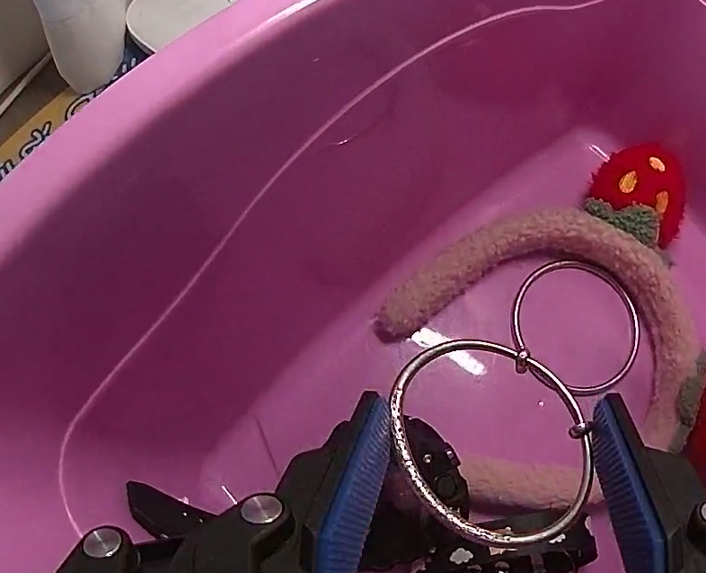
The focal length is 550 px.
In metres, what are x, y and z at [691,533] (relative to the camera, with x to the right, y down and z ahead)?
(0.047, 0.038, 0.064)

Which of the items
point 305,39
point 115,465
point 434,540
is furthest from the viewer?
point 434,540

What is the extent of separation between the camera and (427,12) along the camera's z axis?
0.131 m

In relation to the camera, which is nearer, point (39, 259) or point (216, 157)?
point (39, 259)

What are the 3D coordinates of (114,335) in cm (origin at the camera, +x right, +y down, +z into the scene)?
(-6.2, 1.3, 13.2)

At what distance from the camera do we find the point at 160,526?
0.165 metres

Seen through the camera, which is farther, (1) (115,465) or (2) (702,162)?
(2) (702,162)

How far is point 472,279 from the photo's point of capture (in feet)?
0.871

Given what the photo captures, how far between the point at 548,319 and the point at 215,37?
8.60 inches

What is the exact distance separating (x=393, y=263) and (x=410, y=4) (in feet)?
0.497

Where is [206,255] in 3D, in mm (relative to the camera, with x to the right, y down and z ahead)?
(-40, -8, 144)

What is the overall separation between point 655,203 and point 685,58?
78mm

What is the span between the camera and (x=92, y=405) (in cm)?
14.2

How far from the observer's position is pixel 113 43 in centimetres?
30.1

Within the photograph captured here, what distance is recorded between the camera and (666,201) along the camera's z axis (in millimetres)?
250

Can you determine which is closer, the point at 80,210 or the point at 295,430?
the point at 80,210

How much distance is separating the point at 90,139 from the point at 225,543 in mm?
73

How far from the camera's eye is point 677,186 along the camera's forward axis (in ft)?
0.837

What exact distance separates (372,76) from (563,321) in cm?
17.9

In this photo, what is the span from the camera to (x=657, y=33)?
0.215 metres

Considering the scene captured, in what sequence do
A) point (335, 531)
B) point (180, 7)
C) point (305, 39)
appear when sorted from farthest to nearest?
point (180, 7), point (305, 39), point (335, 531)

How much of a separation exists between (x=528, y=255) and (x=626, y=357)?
7.5 centimetres

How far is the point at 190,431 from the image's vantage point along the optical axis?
207 mm
